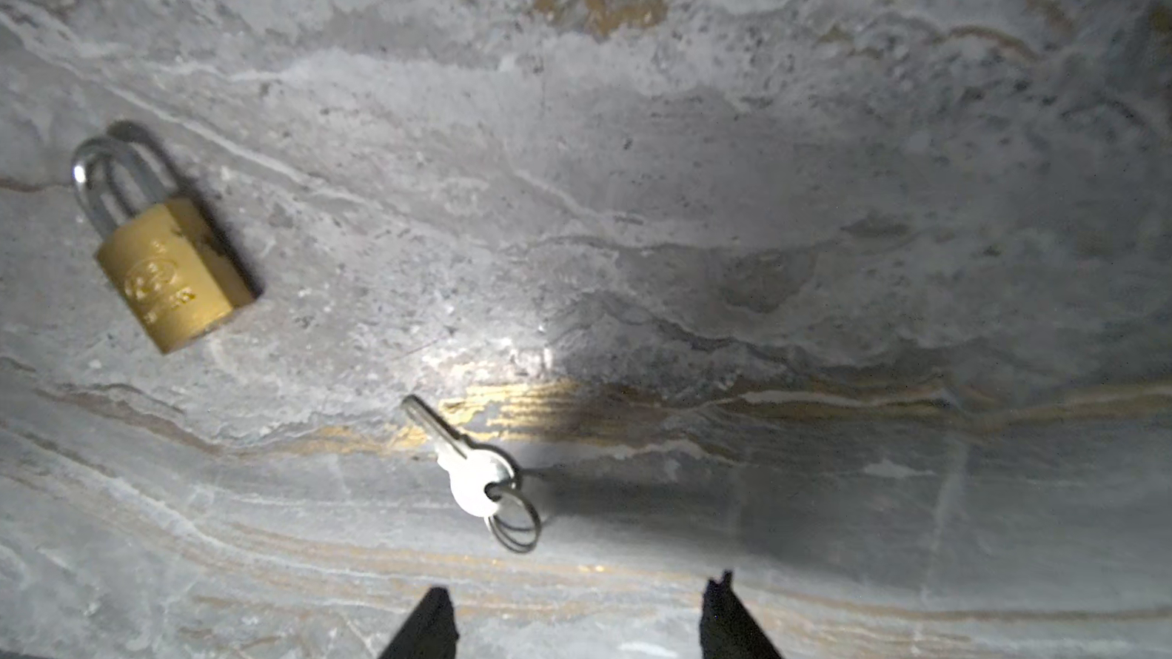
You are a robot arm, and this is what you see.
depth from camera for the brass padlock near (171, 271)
10.3 cm
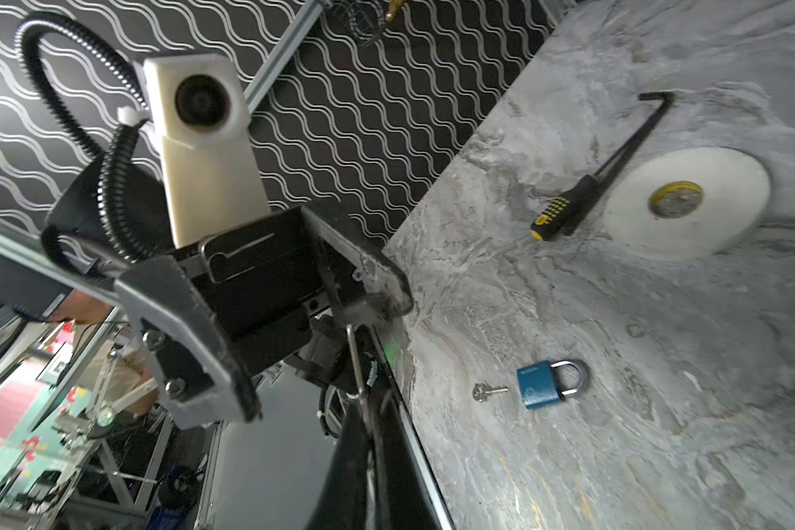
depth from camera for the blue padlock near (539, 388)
31.6 cm
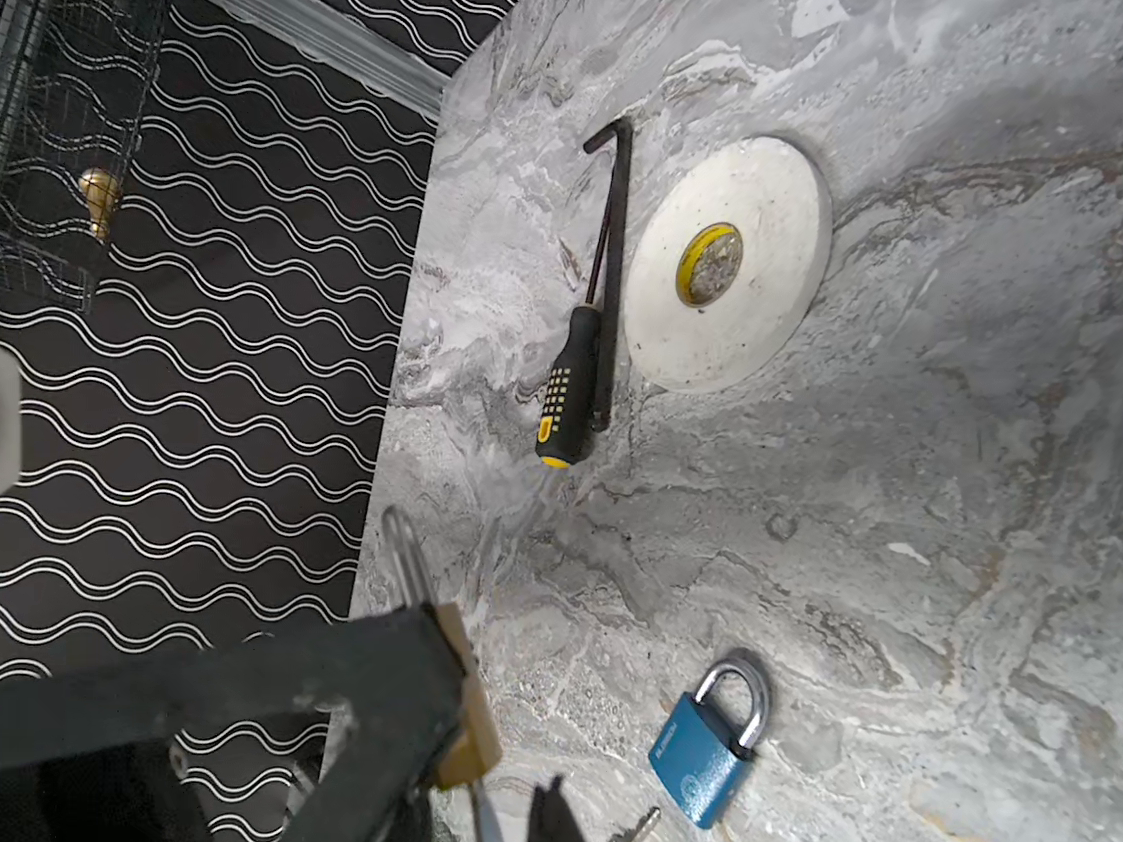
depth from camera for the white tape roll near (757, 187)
31.9 cm
